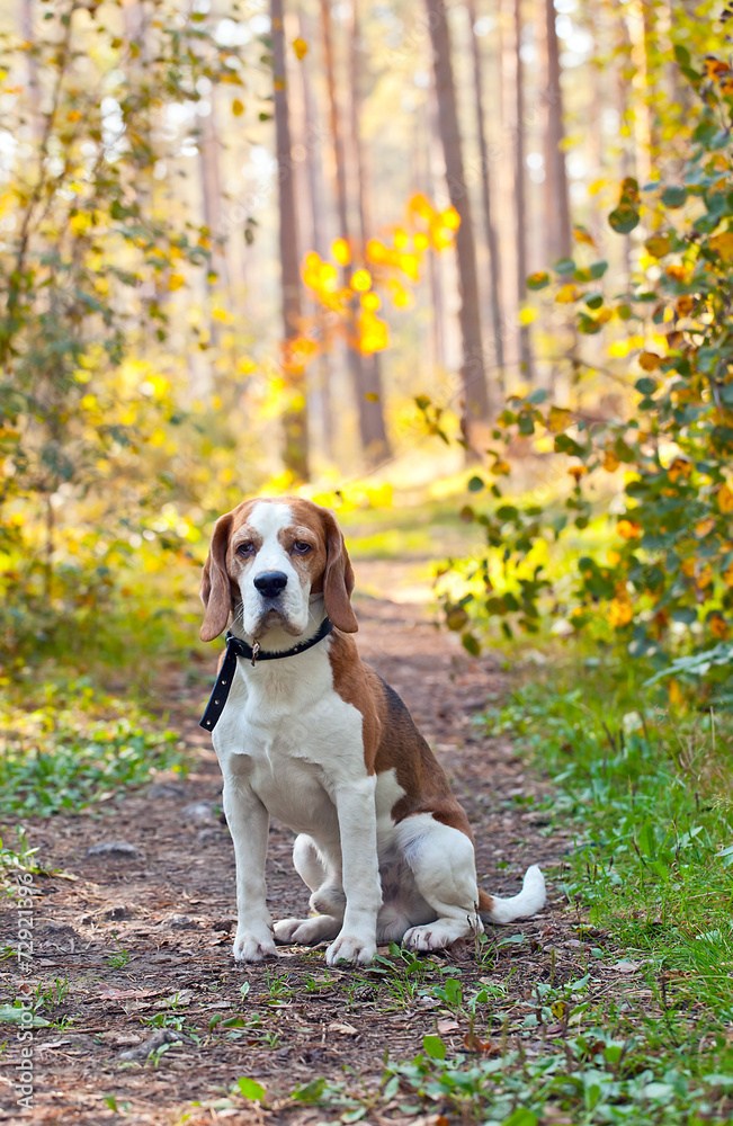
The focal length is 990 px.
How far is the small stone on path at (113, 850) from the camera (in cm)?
461.7
